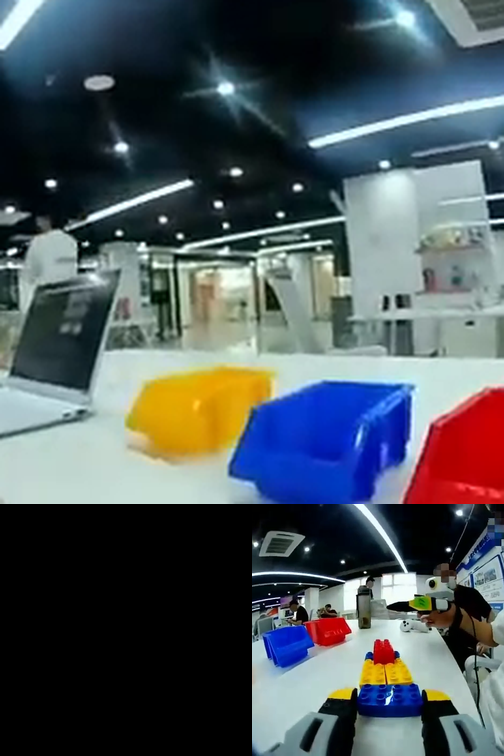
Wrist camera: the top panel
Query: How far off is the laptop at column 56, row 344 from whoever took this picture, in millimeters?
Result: 785 mm.
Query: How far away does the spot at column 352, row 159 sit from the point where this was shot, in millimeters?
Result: 5088 mm.
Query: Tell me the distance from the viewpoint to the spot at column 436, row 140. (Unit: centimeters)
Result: 467.1 cm.
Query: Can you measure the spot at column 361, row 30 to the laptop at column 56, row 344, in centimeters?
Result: 288.0 cm.
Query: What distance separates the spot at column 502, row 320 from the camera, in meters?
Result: 2.900 m.
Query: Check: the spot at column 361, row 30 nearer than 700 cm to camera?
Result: Yes.
